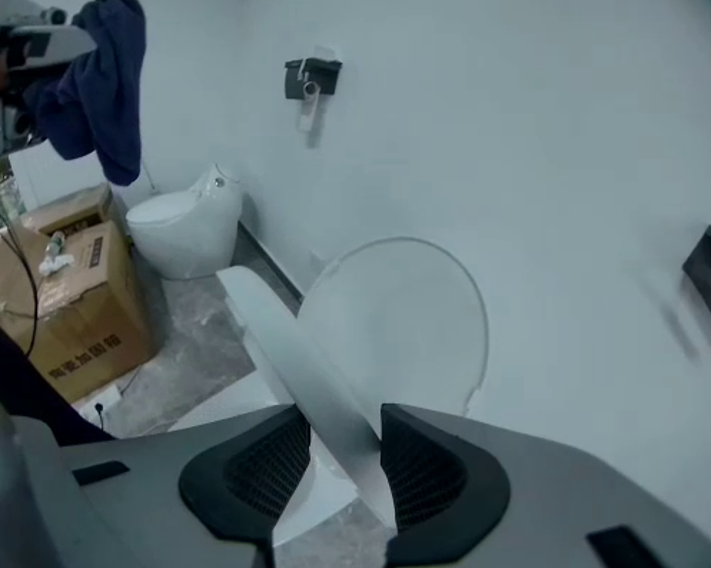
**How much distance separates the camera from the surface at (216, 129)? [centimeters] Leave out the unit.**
112

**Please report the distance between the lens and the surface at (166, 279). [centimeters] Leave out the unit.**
104

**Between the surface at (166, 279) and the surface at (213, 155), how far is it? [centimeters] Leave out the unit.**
90

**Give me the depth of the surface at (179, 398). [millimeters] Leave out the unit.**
647

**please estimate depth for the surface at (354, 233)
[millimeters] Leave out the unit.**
715

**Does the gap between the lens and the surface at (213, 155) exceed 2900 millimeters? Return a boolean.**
False

